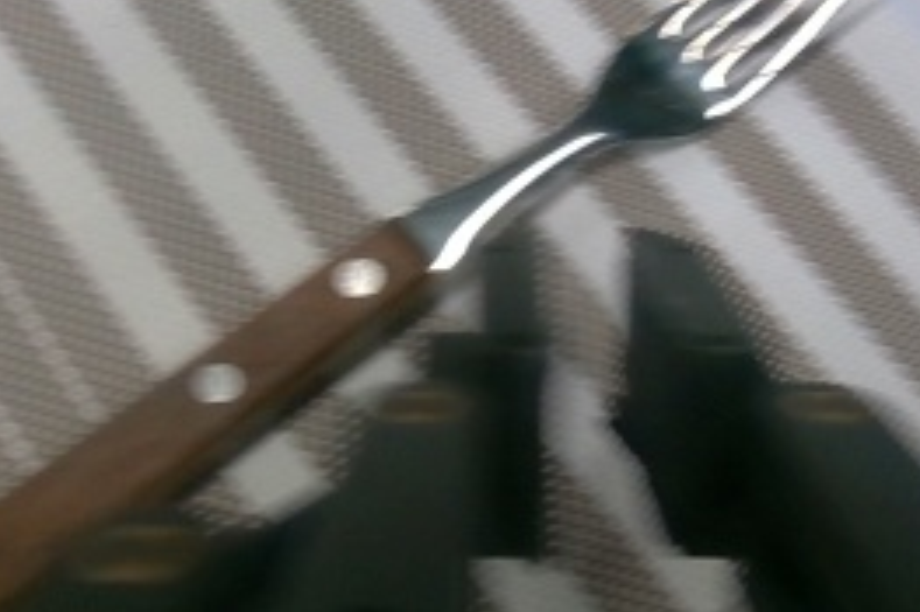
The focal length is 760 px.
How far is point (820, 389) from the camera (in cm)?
8.2
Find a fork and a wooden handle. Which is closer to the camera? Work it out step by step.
Fork: at (725, 40), depth ~ 13.8 cm
Wooden handle: at (169, 442), depth ~ 10.8 cm
Depths: 10.8 < 13.8
Closer to the camera: wooden handle
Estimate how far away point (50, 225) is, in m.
0.128
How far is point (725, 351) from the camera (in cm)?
8.1
